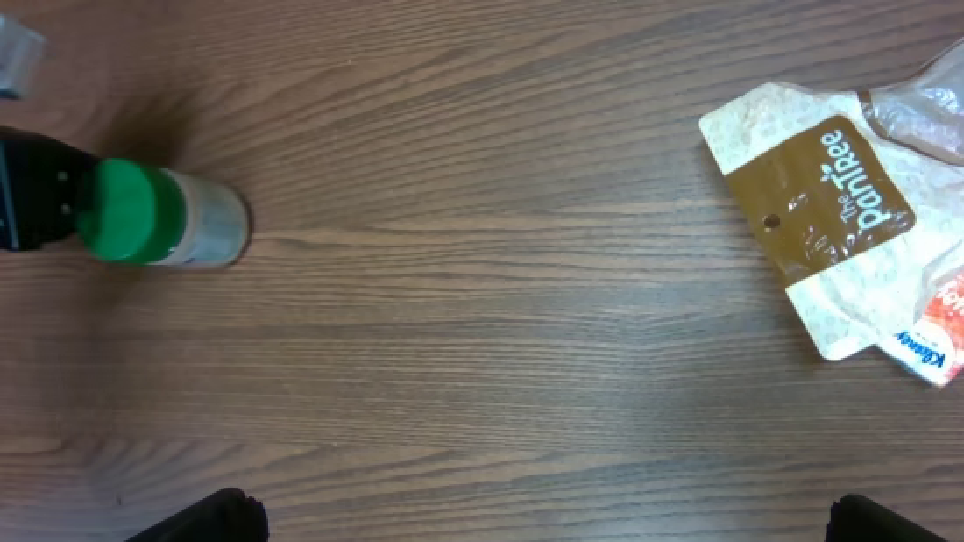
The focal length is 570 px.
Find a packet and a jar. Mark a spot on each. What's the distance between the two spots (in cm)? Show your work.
Packet: pixel (894, 178), depth ~ 26.7 cm
Jar: pixel (162, 218), depth ~ 37.8 cm
Gap in the image plane ~ 42.4 cm
Depth gap = 37.8 - 26.7 = 11.1 cm
Straight-line distance = sqrt(gap in the image plane**2 + depth gap**2) = sqrt(42.4**2 + 11.1**2) = 43.8 cm
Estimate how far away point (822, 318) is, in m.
0.279
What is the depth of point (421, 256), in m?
0.405
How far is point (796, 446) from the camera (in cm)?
34.6
